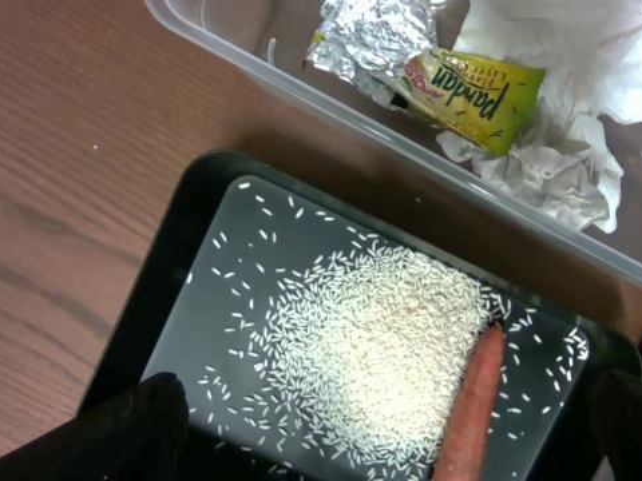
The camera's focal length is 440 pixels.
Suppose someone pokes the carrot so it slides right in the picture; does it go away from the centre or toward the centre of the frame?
away from the centre
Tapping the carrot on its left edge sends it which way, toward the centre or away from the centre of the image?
away from the centre
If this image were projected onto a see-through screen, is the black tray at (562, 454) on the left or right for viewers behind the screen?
left
